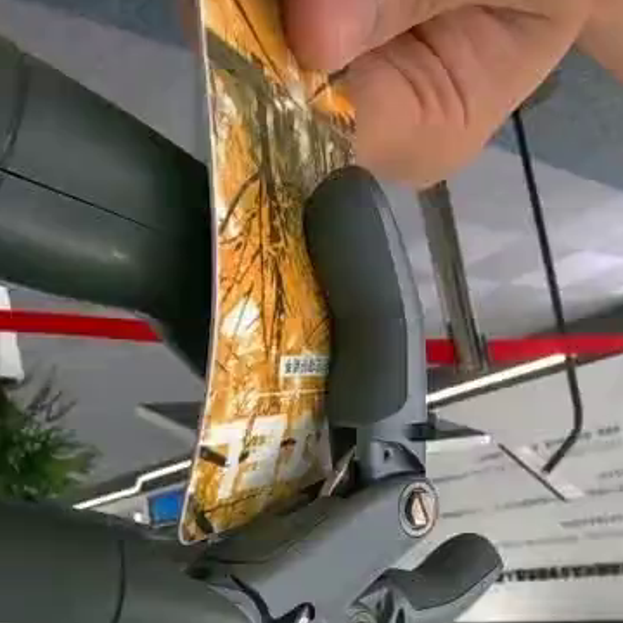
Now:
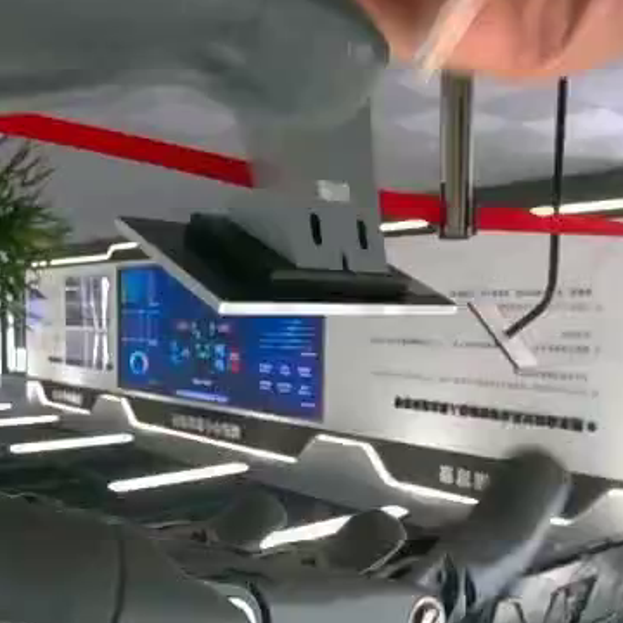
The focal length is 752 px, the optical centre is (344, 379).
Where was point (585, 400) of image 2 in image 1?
out of view
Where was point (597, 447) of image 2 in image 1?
out of view
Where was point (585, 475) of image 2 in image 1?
out of view
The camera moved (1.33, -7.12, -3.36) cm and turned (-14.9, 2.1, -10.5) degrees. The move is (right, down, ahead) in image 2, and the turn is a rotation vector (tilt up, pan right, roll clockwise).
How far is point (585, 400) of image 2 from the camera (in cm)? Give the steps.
Match in image 1: out of view, so can't triangulate
Depth ≈ 539.3 cm
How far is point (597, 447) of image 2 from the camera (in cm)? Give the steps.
Match in image 1: out of view, so can't triangulate
Depth ≈ 534.2 cm
